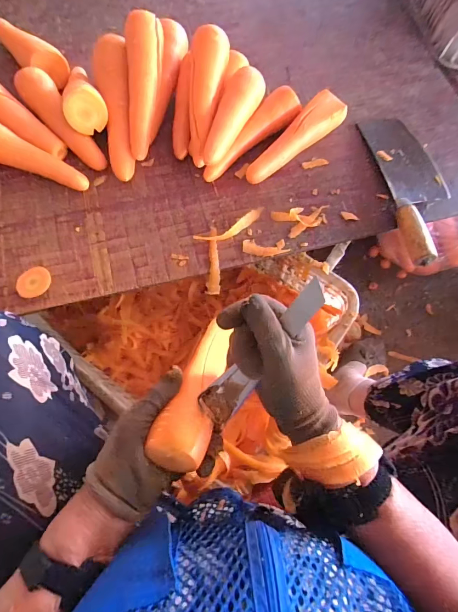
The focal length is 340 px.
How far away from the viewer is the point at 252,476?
452mm

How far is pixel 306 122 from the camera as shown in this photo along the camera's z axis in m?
0.494

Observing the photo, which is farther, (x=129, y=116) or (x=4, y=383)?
(x=129, y=116)

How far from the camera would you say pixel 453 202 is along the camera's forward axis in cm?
49.1

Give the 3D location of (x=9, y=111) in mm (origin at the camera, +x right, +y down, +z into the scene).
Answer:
(-317, -281, 494)

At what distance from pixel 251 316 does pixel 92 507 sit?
22.0 centimetres

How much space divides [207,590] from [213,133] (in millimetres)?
494

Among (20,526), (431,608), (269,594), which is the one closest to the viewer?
(269,594)

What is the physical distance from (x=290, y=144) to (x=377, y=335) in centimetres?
51.8

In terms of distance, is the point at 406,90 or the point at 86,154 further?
the point at 406,90

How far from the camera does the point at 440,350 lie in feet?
2.562

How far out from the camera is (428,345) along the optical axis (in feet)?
2.578

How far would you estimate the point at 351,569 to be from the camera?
0.881 ft

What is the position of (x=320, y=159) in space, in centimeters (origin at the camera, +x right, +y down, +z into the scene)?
(14.1, -22.6, 52.5)

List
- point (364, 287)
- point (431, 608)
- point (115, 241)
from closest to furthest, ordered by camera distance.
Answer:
point (431, 608) → point (115, 241) → point (364, 287)

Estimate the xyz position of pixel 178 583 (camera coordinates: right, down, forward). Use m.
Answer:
(-0.037, 0.204, 0.252)

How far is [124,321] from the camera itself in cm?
59.6

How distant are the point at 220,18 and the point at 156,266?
0.515 meters

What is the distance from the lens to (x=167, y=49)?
53.7 cm

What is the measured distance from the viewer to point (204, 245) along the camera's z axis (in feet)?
1.551

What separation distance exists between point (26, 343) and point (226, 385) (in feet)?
0.711

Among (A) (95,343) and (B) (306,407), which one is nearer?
(B) (306,407)

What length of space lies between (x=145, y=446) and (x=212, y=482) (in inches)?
7.18
